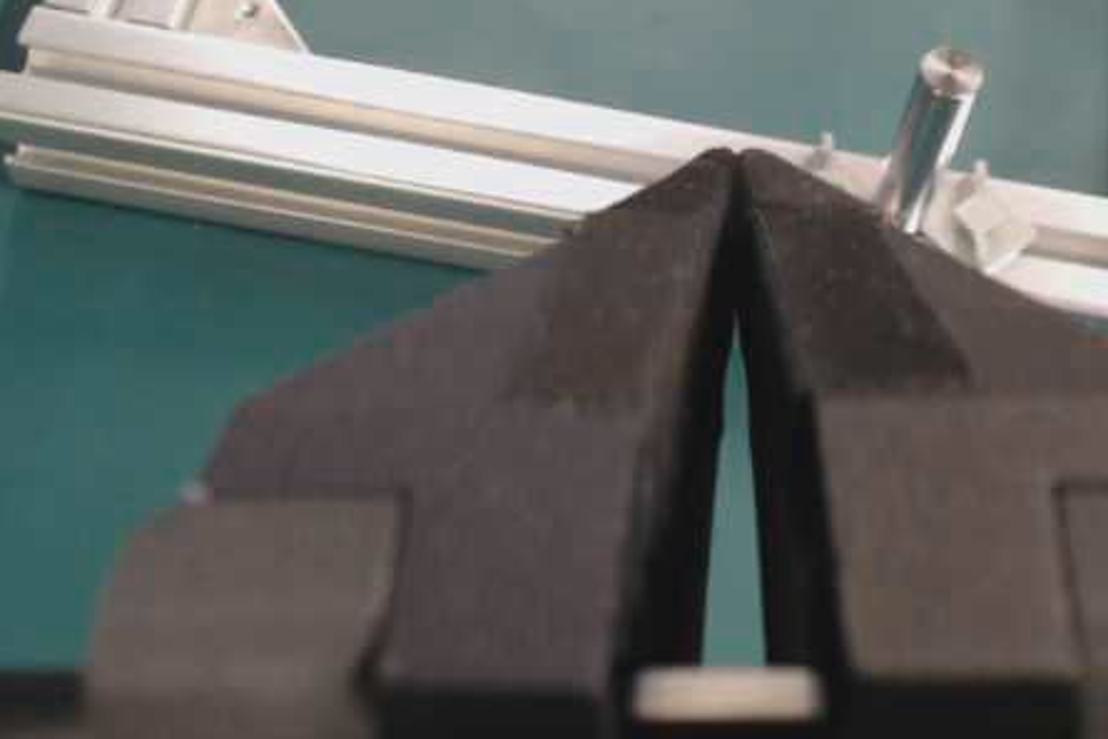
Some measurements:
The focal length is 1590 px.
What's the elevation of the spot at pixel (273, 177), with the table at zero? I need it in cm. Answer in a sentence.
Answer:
Its height is 1.9cm.
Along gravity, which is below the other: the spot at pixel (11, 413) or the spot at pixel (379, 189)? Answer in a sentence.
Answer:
The spot at pixel (11, 413) is lower.
